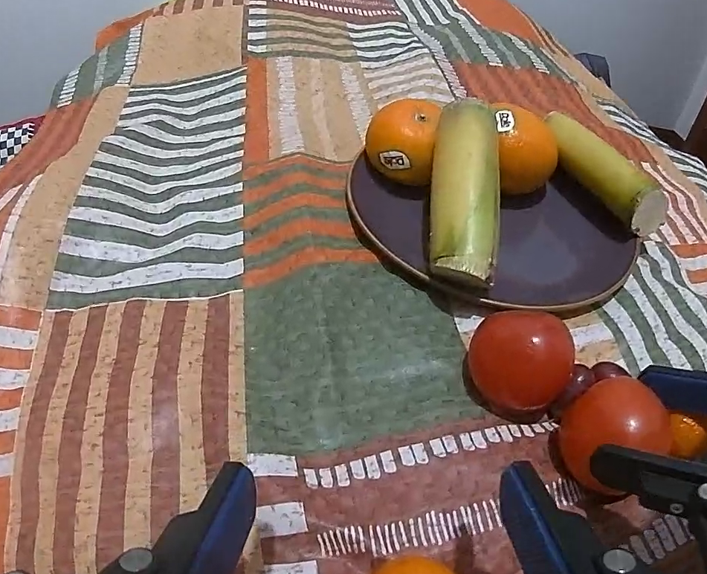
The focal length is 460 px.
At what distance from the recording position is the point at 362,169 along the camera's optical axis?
0.981 feet

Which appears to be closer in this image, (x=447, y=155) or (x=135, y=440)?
(x=135, y=440)

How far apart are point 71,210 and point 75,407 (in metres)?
0.138

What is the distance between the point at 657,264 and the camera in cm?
26.3

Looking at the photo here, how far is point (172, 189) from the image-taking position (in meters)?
0.310

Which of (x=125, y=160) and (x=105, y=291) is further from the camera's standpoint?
(x=125, y=160)

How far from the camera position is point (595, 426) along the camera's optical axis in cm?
15.1

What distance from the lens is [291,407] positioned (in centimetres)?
19.3

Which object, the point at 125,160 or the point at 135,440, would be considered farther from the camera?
the point at 125,160

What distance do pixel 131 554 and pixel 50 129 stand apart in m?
0.439

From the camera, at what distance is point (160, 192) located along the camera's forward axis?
0.309 metres

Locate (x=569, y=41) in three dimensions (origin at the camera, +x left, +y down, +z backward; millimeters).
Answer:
(-777, -957, -1402)

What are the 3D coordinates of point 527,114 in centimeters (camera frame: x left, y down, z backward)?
(-11.4, -12.0, -27.8)

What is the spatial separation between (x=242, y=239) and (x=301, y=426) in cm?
13.4

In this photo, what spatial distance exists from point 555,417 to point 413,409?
0.066 meters

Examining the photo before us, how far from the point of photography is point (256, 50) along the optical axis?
43.2cm

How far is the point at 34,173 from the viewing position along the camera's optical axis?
0.902ft

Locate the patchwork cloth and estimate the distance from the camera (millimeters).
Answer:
(156, 320), 225 millimeters
